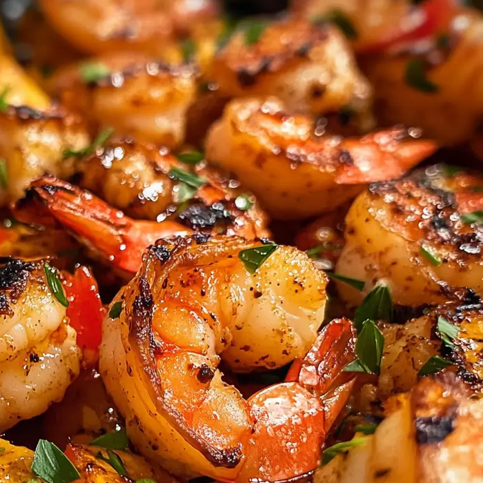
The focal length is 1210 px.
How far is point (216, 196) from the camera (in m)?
0.251
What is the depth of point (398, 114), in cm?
31.0
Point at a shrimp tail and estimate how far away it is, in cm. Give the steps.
Pixel: (99, 223)
Opposite edges: (29, 189), (188, 234)
Size in the image = √((188 - 29)² + (234 - 189)²) = 165 px
Physical size ≈ 3.2 cm
Distance = focal length · physical size / size in the image = 1210 · 3.2 / 165 = 23.5 cm
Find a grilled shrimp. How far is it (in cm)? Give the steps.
Pixel: (239, 333)
Opposite edges: (161, 242), (292, 475)
Size in the image = √((292 - 161)² + (475 - 242)²) = 267 px
Physical size ≈ 4.7 cm
Distance = focal length · physical size / size in the image = 1210 · 4.7 / 267 = 21.3 cm
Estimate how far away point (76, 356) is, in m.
0.227
